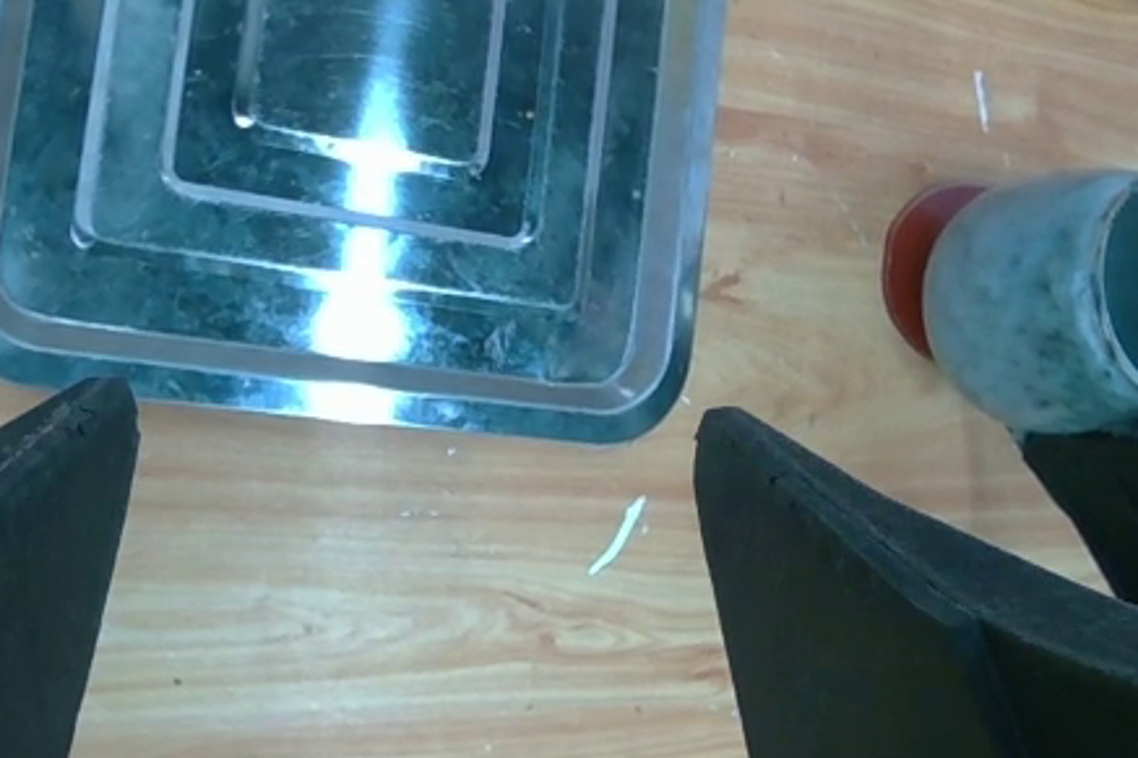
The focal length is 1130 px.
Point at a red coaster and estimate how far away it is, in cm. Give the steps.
Location: (915, 230)
Opposite edges: (898, 328), (942, 187)
Size in pixels = √((942 − 898)² + (328 − 187)²) = 148 px
Physical size ≈ 6.1 cm
Distance from the camera = focal length × physical size / size in pixels = 1130 × 6.1 / 148 = 46.6 cm
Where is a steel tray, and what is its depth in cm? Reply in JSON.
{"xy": [319, 186], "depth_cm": 37.0}
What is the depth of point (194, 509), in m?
0.352
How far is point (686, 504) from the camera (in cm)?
41.7
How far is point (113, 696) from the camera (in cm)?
34.1
